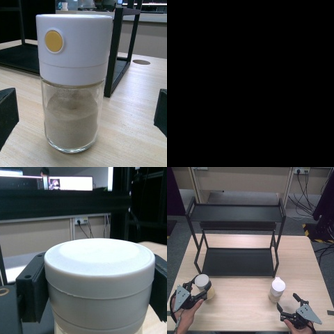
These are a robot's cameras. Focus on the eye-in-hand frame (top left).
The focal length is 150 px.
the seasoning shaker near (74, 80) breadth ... 5.2 cm.
